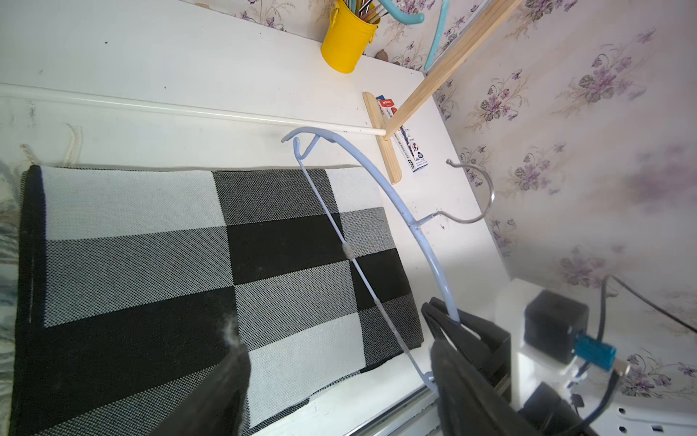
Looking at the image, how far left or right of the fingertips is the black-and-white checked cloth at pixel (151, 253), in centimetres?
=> 21.6 centimetres left
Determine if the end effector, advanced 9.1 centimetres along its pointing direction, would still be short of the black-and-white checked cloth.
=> yep
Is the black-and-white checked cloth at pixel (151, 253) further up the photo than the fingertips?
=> yep
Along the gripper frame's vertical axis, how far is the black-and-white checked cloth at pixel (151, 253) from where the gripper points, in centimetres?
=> 7.1 centimetres down
